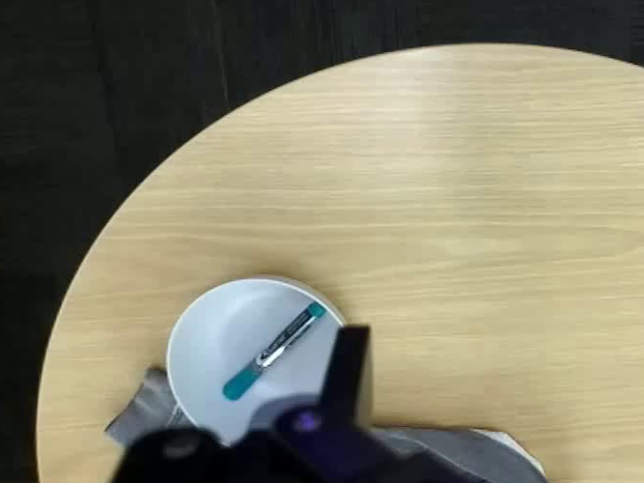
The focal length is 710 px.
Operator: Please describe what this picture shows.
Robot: A white bowl holding a teal and silver marker rests on a light wooden table with a curved edge, with grey fabric nearby and dark gripper parts in the foreground.
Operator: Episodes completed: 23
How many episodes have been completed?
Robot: 23 episodes
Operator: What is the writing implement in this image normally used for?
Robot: It is normally used for writing or drawing on a surface.
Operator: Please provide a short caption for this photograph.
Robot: Teal marker in a white bowl
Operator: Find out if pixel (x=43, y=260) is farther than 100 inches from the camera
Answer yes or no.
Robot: No
